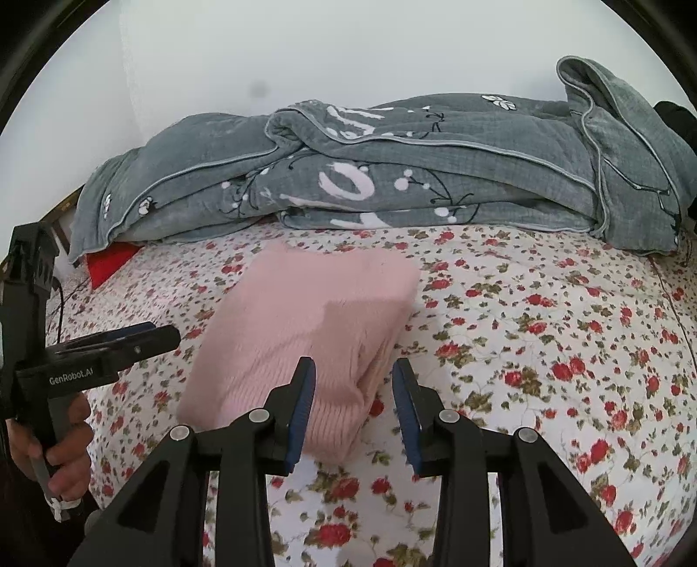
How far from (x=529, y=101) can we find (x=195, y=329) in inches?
34.16

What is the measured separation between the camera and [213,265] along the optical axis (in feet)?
1.56

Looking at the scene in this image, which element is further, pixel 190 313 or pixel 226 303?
pixel 190 313

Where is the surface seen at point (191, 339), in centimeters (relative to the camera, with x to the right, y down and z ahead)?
(-22.3, 5.9, 31.8)

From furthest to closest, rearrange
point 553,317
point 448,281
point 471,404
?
point 448,281
point 553,317
point 471,404

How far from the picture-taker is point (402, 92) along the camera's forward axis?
54.6 cm

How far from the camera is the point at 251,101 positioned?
24.56 inches

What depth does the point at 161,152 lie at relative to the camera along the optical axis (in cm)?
46.9

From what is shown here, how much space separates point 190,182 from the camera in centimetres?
46.3

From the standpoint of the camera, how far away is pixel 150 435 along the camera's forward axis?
0.20 m

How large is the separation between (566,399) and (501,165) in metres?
0.33

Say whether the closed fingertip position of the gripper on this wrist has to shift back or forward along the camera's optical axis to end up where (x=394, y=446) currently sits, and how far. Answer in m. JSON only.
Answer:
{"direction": "forward", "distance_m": 0.048}

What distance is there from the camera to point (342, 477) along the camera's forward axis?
0.17m

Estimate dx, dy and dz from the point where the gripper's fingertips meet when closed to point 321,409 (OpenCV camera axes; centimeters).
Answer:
(-2.2, 3.6, 3.3)

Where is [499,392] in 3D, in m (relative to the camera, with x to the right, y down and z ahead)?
(0.119, 0.078, 0.188)

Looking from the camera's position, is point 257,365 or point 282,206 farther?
point 282,206

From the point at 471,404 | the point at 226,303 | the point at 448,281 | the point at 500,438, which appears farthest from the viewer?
the point at 448,281

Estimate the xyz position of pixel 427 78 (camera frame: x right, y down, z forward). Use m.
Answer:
(0.189, -0.560, 0.502)

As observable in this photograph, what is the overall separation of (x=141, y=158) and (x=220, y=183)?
1.166ft

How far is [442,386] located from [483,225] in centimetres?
29.3

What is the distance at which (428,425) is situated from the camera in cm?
7.5

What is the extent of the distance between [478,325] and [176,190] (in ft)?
2.05

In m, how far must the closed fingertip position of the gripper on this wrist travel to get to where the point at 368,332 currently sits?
0.09

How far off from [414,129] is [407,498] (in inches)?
19.73

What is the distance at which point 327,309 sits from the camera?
24.7 cm

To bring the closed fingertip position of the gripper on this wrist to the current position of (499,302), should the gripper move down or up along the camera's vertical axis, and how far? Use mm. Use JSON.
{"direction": "up", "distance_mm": 31}

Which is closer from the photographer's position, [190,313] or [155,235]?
[190,313]
